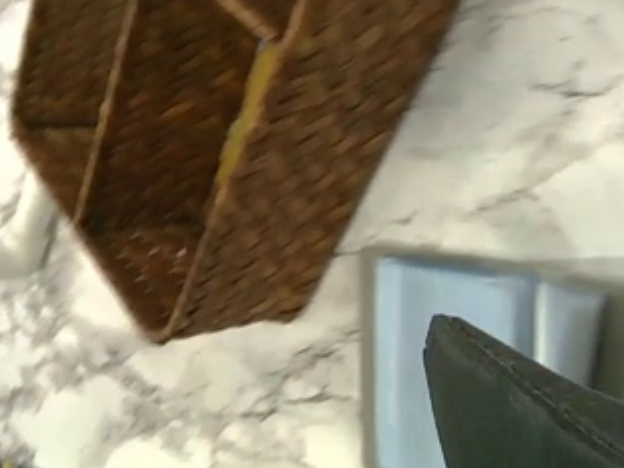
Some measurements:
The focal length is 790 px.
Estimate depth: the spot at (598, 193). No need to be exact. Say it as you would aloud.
Twenty-eight centimetres.
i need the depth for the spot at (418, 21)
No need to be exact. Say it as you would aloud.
Thirty centimetres.
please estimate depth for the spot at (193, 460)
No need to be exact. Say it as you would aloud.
Forty-eight centimetres.
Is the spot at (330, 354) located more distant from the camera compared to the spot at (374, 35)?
Yep.
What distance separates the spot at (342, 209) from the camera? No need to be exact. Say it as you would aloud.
Thirty-five centimetres.
